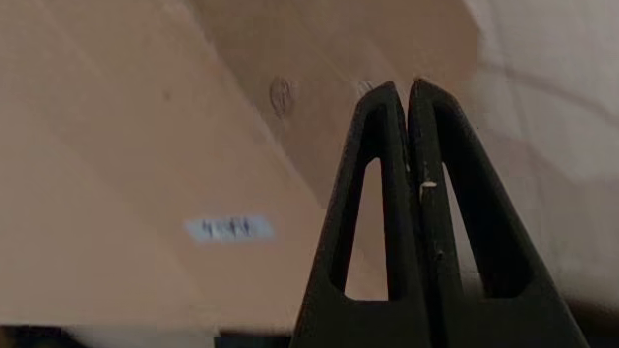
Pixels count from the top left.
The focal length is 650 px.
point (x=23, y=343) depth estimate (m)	1.000
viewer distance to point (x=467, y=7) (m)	0.313
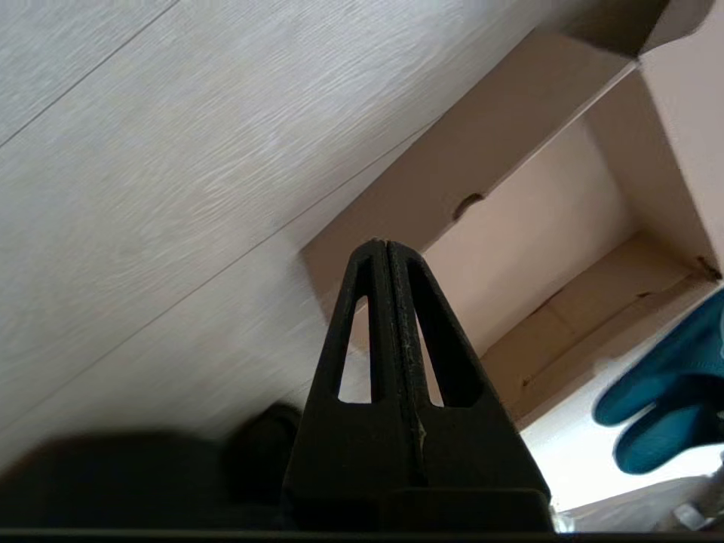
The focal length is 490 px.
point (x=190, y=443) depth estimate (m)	0.583
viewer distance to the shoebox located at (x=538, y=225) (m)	0.570
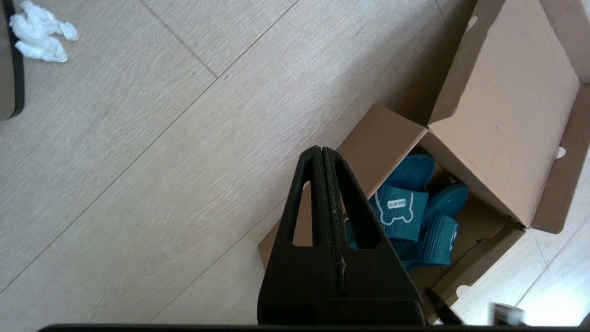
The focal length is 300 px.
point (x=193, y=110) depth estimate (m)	0.391
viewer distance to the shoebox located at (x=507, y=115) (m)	0.429
